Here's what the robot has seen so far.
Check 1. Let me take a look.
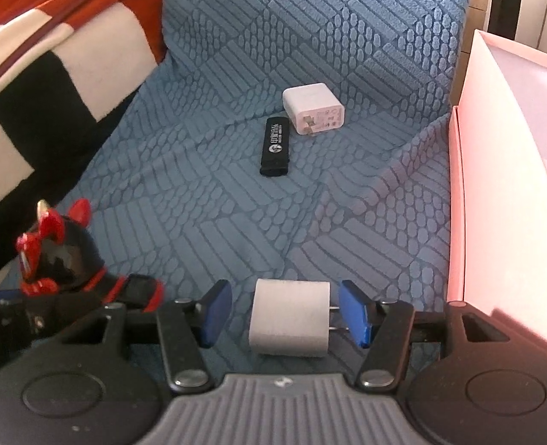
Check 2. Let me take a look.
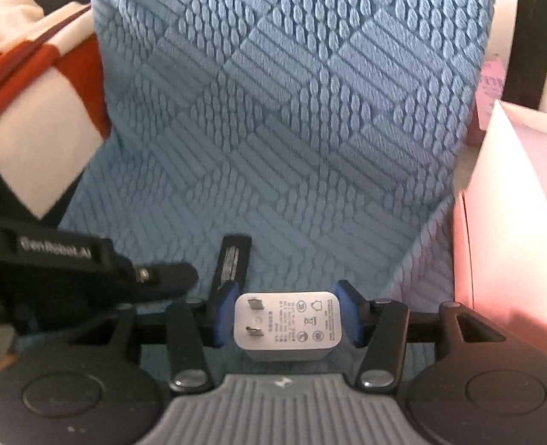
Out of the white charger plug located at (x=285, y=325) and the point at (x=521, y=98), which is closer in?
the white charger plug located at (x=285, y=325)
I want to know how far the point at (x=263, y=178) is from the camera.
0.252 meters
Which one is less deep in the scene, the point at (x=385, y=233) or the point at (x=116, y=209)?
the point at (x=385, y=233)
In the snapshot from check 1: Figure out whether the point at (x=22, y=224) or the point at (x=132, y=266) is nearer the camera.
the point at (x=132, y=266)
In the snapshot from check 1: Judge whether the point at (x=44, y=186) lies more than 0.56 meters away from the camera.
no
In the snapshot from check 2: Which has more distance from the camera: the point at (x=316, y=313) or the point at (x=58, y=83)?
the point at (x=58, y=83)
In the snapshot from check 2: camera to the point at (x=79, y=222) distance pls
0.263 meters
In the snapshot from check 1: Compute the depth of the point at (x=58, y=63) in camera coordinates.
0.254 meters
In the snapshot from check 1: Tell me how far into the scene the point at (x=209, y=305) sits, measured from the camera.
0.098 meters
